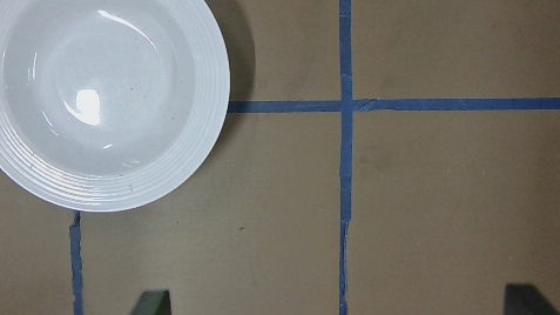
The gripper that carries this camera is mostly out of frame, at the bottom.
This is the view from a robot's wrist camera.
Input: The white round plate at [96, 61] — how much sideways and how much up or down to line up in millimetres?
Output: 184 mm to the left and 64 mm up.
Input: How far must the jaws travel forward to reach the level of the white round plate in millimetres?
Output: Around 320 mm.
